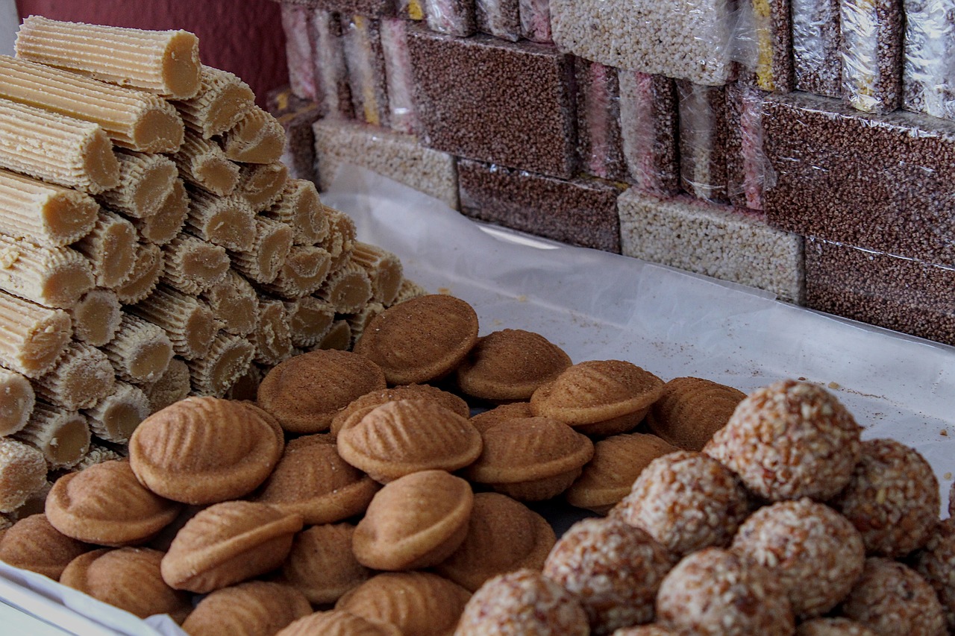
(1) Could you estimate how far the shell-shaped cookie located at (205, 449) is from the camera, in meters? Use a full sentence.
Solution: The distance from the camera to the shell-shaped cookie located at (205, 449) is 0.633 meters.
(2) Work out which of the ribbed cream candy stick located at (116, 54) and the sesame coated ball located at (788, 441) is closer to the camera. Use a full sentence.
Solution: Looking at the ribbed cream candy stick located at (116, 54) and the sesame coated ball located at (788, 441), what sits nearer the lens is the sesame coated ball.
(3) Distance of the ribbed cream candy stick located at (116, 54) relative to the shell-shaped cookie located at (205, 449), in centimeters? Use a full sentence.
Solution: The distance from the shell-shaped cookie located at (205, 449) to the ribbed cream candy stick located at (116, 54) is 18.6 centimeters.
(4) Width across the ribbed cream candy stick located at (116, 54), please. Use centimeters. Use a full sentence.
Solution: For the ribbed cream candy stick located at (116, 54), the width is 2.4 centimeters.
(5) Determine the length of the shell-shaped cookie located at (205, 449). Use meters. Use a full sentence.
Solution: The true length of the shell-shaped cookie located at (205, 449), not its pixel size, is 0.059 meters.
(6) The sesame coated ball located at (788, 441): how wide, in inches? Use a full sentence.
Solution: The sesame coated ball located at (788, 441) measures 1.9 inches across.
